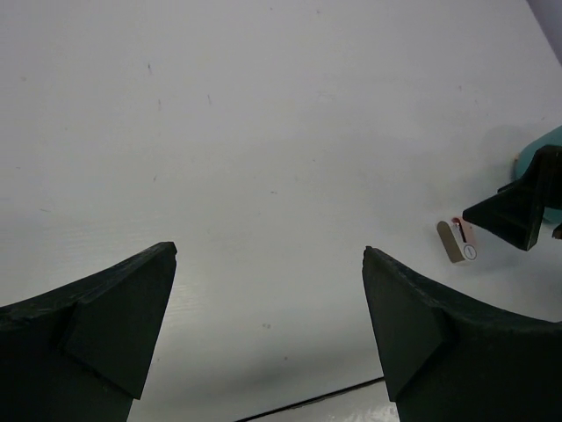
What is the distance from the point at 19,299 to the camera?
0.328 m

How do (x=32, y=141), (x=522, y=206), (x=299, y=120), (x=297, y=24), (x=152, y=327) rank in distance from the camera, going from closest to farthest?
1. (x=152, y=327)
2. (x=522, y=206)
3. (x=32, y=141)
4. (x=299, y=120)
5. (x=297, y=24)

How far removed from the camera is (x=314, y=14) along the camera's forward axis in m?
0.562

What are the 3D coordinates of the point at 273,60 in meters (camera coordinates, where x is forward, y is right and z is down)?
(0.507, -0.011, -0.227)

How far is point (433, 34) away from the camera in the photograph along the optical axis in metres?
0.625

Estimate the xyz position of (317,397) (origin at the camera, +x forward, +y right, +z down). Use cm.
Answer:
(37.1, 3.9, 19.9)

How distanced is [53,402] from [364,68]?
580mm

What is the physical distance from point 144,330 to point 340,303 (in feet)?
1.059

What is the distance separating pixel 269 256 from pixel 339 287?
0.094 metres

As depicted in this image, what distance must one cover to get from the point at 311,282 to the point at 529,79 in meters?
0.611

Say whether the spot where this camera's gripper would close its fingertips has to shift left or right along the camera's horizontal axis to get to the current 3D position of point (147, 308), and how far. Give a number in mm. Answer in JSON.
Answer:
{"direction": "left", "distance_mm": 41}

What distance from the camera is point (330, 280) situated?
0.417 metres

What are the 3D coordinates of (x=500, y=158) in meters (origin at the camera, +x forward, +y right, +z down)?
(0.565, 0.364, -0.092)

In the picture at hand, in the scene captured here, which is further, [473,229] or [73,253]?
[473,229]

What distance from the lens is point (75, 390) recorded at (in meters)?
0.080

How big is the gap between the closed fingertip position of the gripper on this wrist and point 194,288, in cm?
24.9

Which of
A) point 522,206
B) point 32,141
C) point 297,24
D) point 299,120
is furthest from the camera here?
point 297,24

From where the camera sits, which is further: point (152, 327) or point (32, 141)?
point (32, 141)

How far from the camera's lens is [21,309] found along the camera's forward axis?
0.076m

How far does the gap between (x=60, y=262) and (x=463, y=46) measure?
732mm

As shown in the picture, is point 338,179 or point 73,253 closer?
point 73,253

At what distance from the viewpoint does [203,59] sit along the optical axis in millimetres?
475

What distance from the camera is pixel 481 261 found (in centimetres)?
48.6

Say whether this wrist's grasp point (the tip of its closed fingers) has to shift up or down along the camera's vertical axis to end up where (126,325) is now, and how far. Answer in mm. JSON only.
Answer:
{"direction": "down", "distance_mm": 17}

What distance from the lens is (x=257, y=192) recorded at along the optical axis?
1.411 ft

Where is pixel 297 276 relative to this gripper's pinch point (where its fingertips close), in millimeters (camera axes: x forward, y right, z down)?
(259, 25, 57)

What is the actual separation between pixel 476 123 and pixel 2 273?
2.240ft
